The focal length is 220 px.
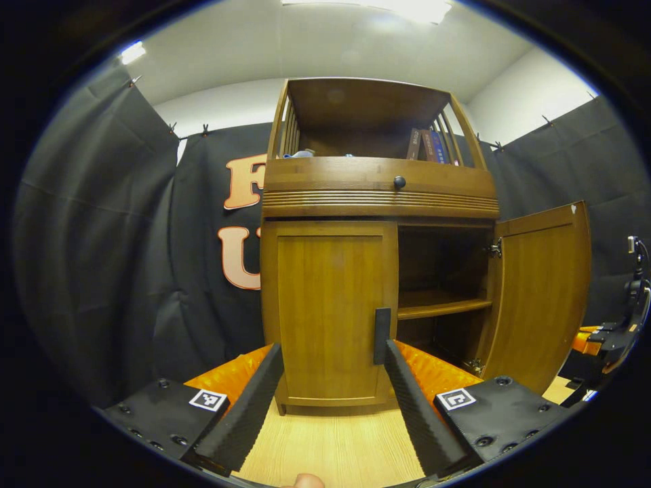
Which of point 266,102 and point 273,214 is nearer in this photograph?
point 273,214

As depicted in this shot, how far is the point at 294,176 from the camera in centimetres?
42.8

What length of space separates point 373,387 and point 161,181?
4.161 feet

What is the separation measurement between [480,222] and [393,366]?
45.9 cm

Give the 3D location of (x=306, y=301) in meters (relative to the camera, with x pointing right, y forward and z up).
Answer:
(-0.038, 0.413, -0.130)

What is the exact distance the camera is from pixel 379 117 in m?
0.726

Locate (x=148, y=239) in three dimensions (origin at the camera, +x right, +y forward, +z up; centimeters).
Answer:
(-78.0, 72.4, 2.6)

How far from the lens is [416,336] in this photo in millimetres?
721

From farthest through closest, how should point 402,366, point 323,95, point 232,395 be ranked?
point 323,95 > point 402,366 > point 232,395

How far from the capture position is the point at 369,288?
0.413 metres

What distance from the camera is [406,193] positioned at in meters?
0.415

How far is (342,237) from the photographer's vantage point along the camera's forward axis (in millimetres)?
420

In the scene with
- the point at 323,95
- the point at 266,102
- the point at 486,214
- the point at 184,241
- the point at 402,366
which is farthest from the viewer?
the point at 266,102

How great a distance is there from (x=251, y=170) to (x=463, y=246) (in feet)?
3.171

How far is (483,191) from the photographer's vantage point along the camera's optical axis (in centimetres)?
40.7

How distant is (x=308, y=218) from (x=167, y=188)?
934mm

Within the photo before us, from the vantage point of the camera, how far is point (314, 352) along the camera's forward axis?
405 mm

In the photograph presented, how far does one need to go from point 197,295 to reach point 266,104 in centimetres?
135.4

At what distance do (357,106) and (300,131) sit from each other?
28.6 cm

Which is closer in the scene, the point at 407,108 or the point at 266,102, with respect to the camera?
the point at 407,108

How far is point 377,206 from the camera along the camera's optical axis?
413mm

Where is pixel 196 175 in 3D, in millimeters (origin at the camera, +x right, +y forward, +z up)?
(-694, 971, 419)

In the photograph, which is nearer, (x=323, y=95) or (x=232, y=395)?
(x=232, y=395)
